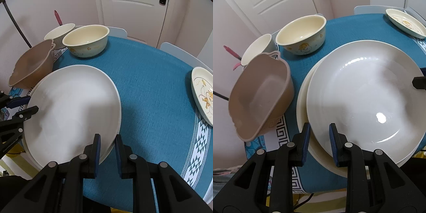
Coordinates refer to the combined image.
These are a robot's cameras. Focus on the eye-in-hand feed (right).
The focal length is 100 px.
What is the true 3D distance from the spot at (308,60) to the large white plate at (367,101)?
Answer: 16.6 cm
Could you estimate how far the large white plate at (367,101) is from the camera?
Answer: 15.5 cm
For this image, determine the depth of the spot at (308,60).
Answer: 22.9 cm
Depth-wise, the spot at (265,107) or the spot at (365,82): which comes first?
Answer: the spot at (365,82)
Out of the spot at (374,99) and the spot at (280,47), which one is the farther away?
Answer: the spot at (280,47)
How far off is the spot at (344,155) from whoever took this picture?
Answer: 7.2 cm
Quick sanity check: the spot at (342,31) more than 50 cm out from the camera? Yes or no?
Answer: no
